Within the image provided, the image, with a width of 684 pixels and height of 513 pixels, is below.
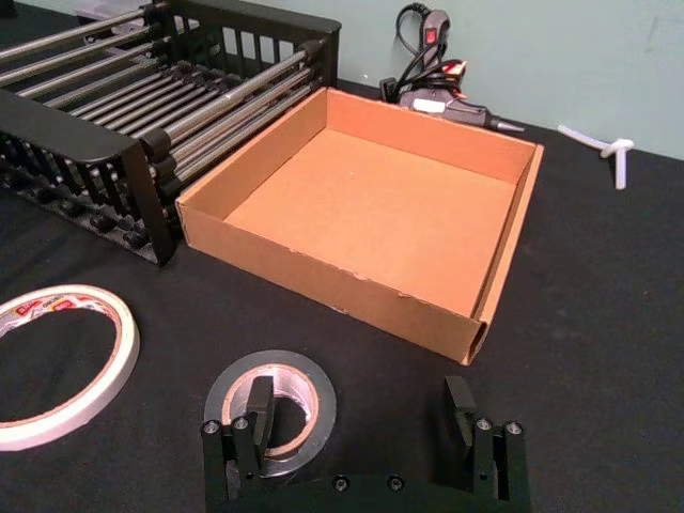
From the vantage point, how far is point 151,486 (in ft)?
0.608

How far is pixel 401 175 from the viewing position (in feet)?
1.181

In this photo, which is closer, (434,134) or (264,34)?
(434,134)

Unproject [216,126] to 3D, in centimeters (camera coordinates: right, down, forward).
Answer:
(-8.8, -9.3, 28.7)

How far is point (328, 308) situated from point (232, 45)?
17.36 inches

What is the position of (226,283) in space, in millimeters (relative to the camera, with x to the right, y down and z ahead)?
(-76, 13, 270)

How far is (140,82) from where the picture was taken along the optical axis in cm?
43.9

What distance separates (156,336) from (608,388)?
0.254m

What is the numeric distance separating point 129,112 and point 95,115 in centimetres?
3.0

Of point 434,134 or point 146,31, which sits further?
point 146,31

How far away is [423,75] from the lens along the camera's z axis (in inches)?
15.73

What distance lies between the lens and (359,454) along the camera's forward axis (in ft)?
0.653

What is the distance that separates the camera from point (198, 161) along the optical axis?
28.3 cm

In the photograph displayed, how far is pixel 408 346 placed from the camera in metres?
0.242

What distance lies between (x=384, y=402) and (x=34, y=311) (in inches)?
8.21

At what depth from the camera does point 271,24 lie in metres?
0.383

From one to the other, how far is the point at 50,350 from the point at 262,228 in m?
0.147

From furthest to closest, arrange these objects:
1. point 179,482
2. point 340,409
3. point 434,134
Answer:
point 434,134 > point 340,409 > point 179,482

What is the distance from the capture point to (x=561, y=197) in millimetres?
352

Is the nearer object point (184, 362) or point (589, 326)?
point (184, 362)

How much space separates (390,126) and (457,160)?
0.224 feet

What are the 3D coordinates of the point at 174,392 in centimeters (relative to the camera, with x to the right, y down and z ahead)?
(-8.8, 6.7, 21.7)

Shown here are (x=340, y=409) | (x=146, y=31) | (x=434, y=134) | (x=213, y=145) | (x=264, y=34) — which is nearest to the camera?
(x=340, y=409)
